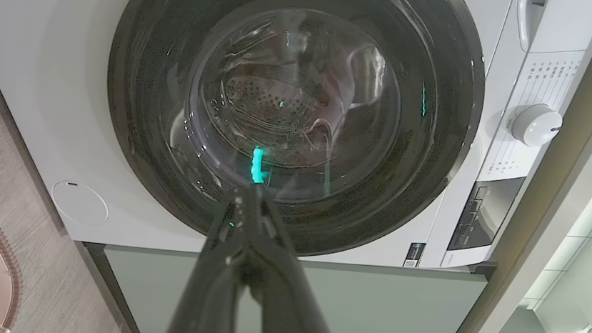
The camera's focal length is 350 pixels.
How far is the spot at 163,280 from where the picture was taken, in centimeters? No need to be exact. Digits only.
77
Where along the depth axis is the spot at 390,216, counting from the camera, in centimeters? No need to be exact. Digits only.
55
Find the depth of the spot at 161,75. Report lengths in centimeters. No need to be exact. Digits only.
44
Please tell me whether the spot at 42,71 or the spot at 123,165 is farther from the camera.
spot at 123,165
how far away is the spot at 329,269 from the camera in this shot
Report lengths in centimeters. No need to be exact. Digits only.
70
What's the distance from my viewpoint to the spot at 131,306, in centimeters? No need to be exact. Digits only.
86
